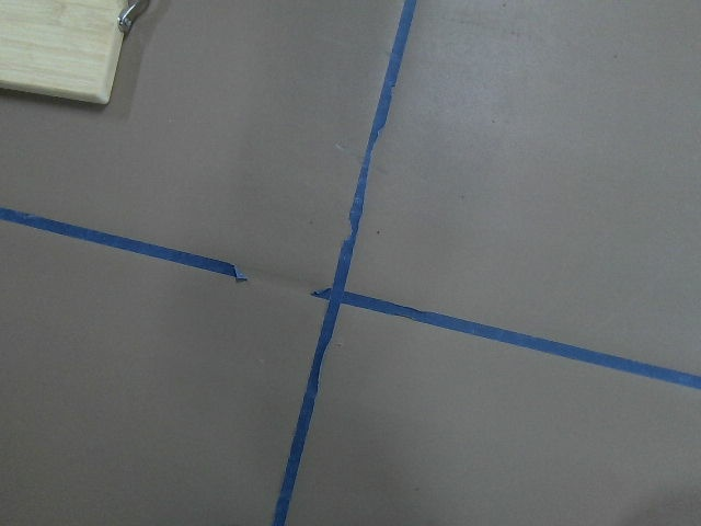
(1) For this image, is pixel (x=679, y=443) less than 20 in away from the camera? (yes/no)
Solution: Yes.
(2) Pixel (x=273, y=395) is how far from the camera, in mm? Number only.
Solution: 402
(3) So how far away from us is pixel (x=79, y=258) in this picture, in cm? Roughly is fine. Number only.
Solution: 41
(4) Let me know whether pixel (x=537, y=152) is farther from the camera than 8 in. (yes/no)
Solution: Yes.
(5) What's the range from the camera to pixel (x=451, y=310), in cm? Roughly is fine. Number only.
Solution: 40
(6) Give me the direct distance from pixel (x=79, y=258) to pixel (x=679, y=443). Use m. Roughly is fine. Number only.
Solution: 0.50
